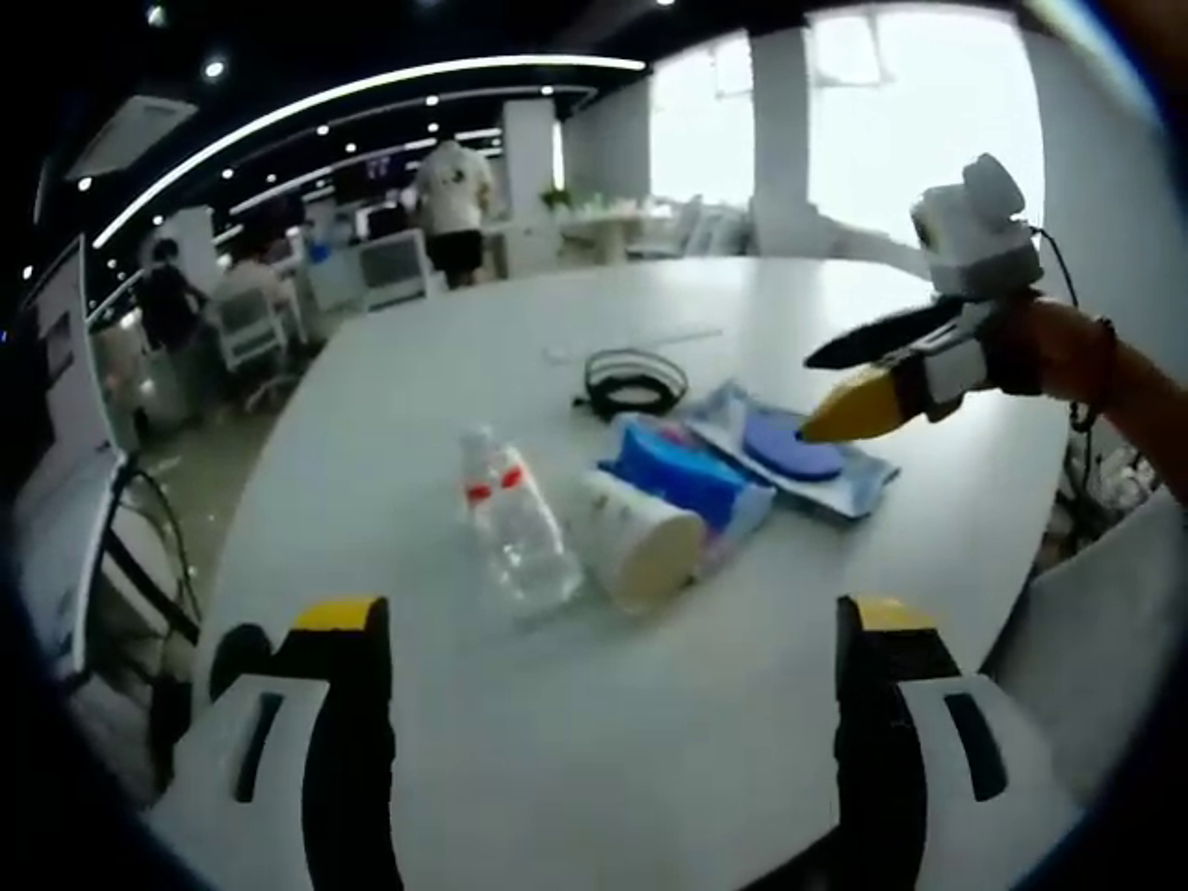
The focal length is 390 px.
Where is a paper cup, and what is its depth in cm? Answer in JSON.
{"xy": [637, 542], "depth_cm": 20.1}
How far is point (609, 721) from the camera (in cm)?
17.1
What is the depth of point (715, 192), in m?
3.097
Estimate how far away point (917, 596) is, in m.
0.206
